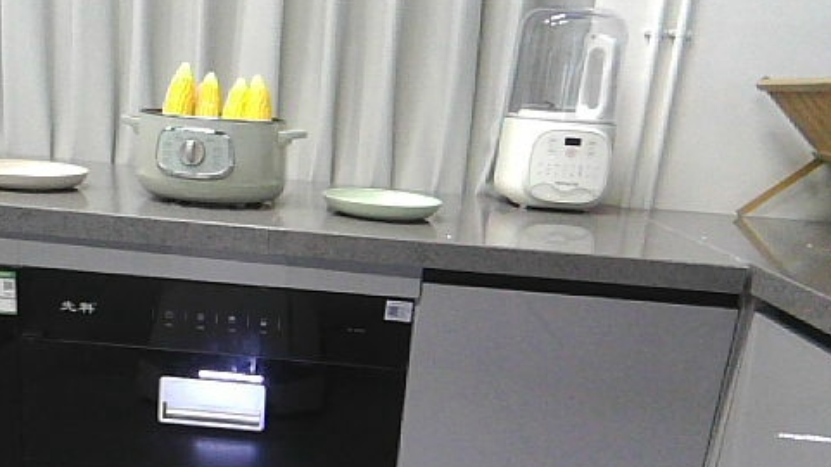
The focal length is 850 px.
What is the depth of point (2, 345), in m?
1.299
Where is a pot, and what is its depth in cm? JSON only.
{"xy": [190, 158], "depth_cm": 129.3}
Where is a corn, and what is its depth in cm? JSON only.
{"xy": [178, 102], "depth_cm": 142.3}
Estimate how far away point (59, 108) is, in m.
1.838
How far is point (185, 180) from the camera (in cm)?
131.1
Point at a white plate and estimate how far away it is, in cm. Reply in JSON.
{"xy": [59, 172], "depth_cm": 143.1}
